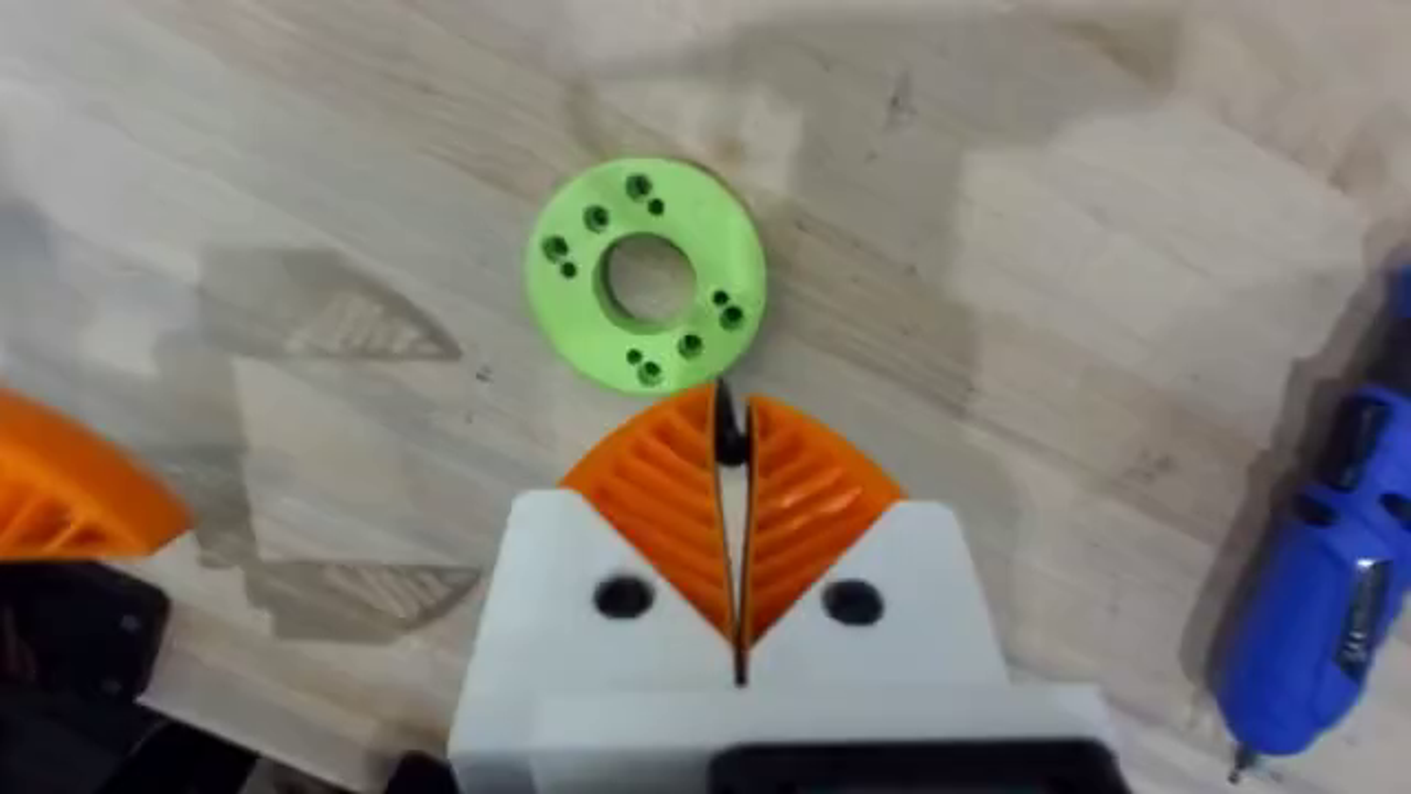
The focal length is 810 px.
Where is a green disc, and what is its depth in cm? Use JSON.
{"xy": [633, 197], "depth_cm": 28.7}
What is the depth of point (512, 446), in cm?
34.0
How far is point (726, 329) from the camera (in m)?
0.297
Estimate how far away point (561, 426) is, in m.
0.336
